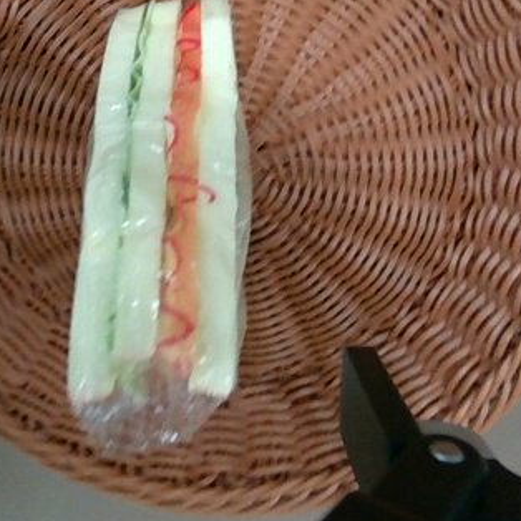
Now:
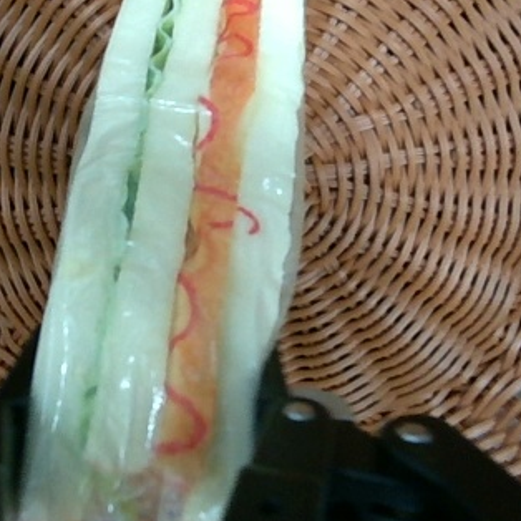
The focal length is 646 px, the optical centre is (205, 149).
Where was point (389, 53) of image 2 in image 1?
[307, 57]
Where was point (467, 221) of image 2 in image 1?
[392, 172]
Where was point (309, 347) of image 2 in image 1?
[293, 287]
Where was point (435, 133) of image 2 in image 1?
[354, 110]
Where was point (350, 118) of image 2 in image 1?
[287, 110]
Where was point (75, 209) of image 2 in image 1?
[90, 205]
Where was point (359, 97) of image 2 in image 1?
[291, 93]
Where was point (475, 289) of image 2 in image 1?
[411, 223]
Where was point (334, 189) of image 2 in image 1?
[286, 164]
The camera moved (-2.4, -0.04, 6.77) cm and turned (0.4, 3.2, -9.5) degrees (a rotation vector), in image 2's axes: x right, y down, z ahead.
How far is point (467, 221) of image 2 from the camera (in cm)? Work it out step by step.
Match in image 1: (392, 172)
Lens distortion: small
With the camera's turn undone = (392, 172) rotated by (-0.4, -3.2, 9.5) degrees = (347, 203)
Parallax in x = 347 - 467 = -120 px
Pixels from centre = 347 - 205 = 142 px
Depth = (focal length * move right - pixels from centre * move ahead) / parallax = (646 * (-2.4) - 142 * 6.77) / (-120) = (-1550.4 - 961.34) / (-120) = -2511.74 / (-120) = 20.9 cm
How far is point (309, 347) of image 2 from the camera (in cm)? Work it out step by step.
Match in image 1: (293, 287)
Lens distortion: small
With the camera's turn undone = (293, 287) rotated by (-0.4, -3.2, 9.5) degrees = (233, 301)
Parallax in x = 233 - 309 = -76 px
Pixels from centre = 233 - 205 = 28 px
Depth = (focal length * move right - pixels from centre * move ahead) / parallax = (646 * (-2.4) - 28 * 6.77) / (-76) = (-1550.4 - 189.56) / (-76) = -1739.96 / (-76) = 22.9 cm
